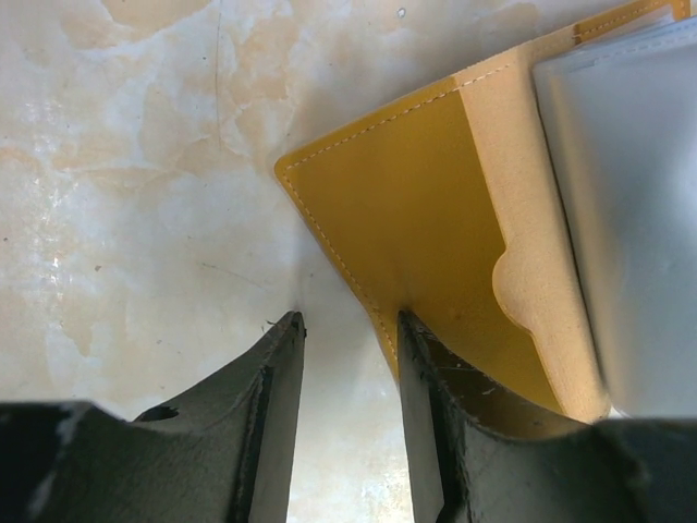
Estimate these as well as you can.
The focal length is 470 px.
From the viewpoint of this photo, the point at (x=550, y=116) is 5.2 in away.
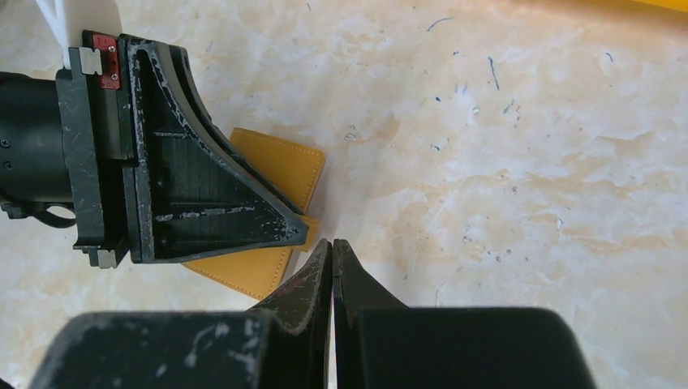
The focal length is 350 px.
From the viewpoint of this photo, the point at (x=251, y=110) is 10.7 in away.
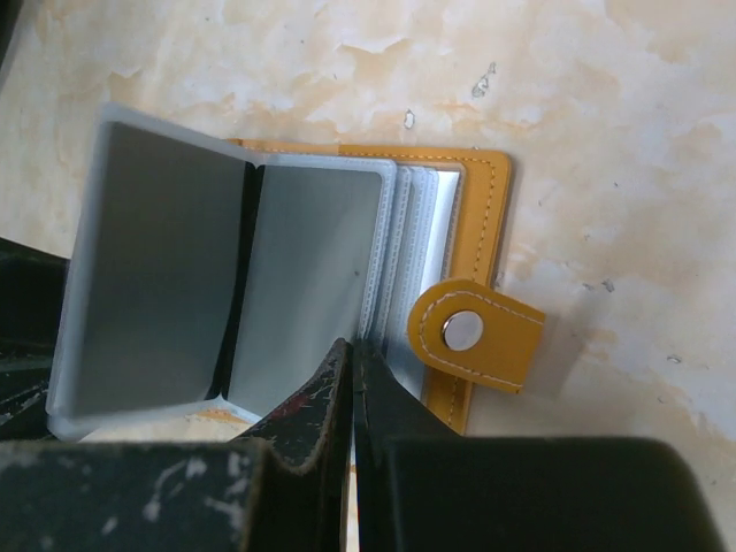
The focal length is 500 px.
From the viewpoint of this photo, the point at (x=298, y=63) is 7.3 in away.
